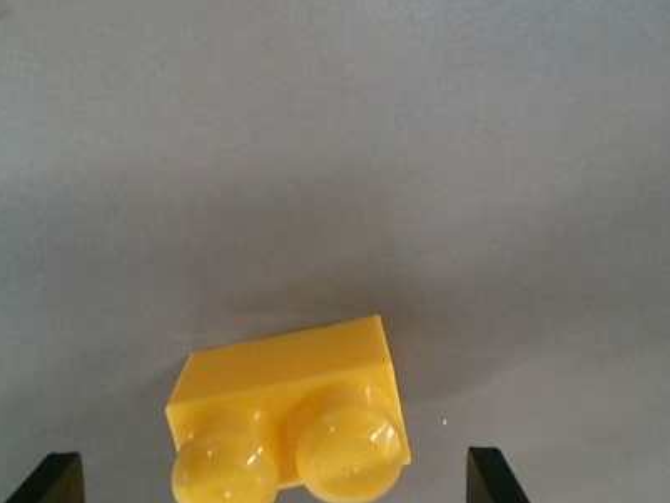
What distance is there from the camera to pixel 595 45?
0.190 meters

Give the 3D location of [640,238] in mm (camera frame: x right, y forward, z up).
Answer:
(96, 205, 4)

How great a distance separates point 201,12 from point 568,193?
4.85 inches

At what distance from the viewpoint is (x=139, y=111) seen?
0.189 metres

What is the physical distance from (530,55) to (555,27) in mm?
11

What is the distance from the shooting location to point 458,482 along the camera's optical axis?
224 millimetres

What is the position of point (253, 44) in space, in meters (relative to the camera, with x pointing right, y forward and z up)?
(-0.024, 0.185, 0.061)

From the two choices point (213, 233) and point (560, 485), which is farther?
point (560, 485)

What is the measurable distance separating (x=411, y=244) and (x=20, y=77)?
127 millimetres

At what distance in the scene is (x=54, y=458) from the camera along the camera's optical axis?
0.146 metres

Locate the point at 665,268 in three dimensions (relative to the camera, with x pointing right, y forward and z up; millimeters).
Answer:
(105, 208, -5)

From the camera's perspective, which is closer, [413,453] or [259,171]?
[259,171]

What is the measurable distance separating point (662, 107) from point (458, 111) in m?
0.062

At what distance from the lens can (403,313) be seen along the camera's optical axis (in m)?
0.208

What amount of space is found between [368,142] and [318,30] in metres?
0.036

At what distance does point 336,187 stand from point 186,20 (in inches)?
2.59

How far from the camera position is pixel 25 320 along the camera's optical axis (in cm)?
20.3

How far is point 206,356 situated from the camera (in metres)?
0.203

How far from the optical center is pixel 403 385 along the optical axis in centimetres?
21.5

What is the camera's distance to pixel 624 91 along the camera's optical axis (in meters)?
0.194

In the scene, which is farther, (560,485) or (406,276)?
(560,485)
